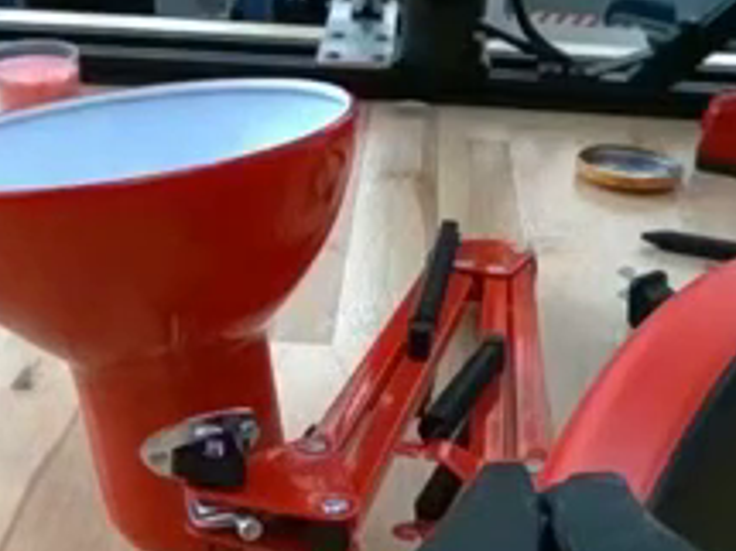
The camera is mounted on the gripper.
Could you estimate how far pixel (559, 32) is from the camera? 0.887 m
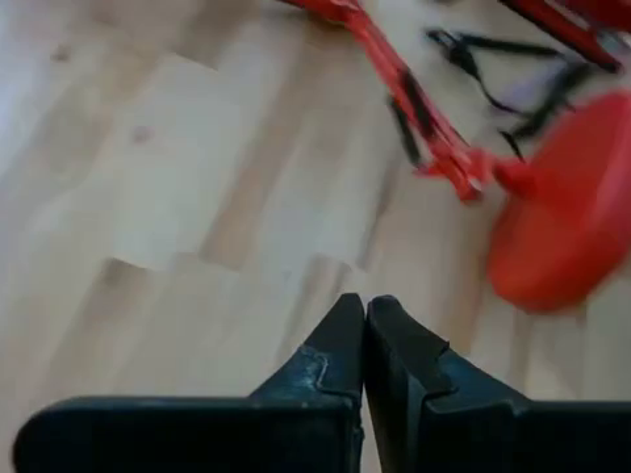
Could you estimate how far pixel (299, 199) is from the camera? 0.333 m
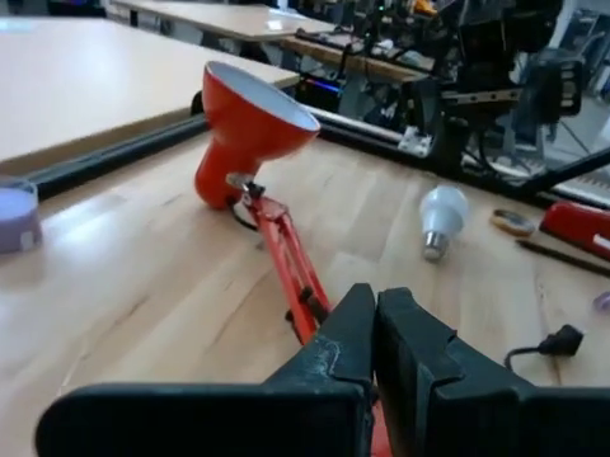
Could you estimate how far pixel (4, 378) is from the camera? 0.247 m
